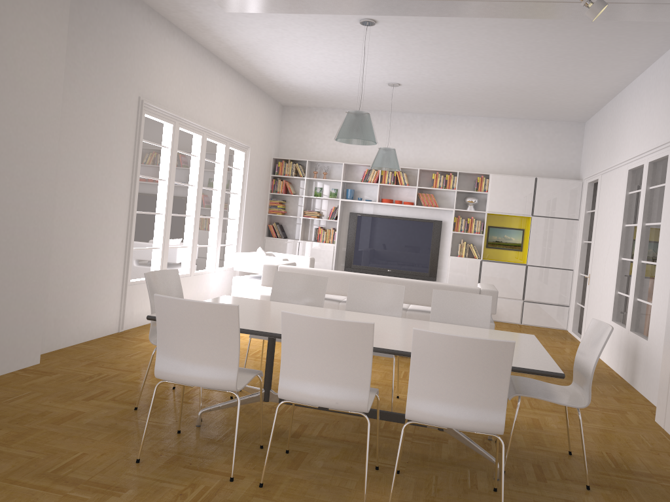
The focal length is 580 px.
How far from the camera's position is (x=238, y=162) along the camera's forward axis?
30.1 ft

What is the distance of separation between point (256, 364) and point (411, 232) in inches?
214

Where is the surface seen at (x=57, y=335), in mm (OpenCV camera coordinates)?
(-2512, 876, 5247)

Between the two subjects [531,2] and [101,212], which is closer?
[531,2]

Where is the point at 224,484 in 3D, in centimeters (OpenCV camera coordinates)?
(-56, 126, 297)

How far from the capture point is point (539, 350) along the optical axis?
361 cm

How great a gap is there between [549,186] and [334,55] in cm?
447

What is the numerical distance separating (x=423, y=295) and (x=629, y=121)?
3496mm

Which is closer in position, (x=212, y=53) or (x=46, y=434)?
(x=46, y=434)

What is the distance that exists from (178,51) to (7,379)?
4185mm

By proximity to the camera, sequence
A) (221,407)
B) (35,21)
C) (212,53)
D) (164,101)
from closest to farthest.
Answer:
(221,407) < (35,21) < (164,101) < (212,53)

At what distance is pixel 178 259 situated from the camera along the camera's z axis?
751 cm

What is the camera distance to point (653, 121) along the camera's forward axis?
20.4ft

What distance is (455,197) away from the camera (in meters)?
9.93

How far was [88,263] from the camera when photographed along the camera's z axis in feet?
18.3

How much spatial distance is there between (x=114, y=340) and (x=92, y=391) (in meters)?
1.66

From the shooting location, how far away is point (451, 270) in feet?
32.6

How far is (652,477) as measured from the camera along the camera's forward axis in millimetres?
3621

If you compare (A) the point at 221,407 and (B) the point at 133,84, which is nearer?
(A) the point at 221,407

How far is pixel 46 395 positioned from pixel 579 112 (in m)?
8.37

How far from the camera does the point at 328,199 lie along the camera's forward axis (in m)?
10.7

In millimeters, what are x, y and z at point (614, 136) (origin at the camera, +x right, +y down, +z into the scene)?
(3770, -1378, 7837)

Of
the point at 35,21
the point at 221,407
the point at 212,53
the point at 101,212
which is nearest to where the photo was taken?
the point at 221,407
